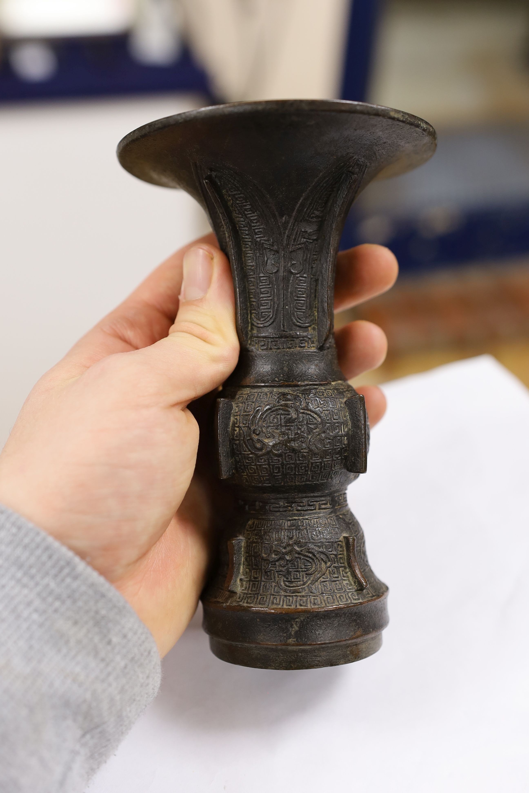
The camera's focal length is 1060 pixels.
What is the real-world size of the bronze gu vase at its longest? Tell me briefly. At its longest, the bronze gu vase measures roughly 20.0 centimeters.
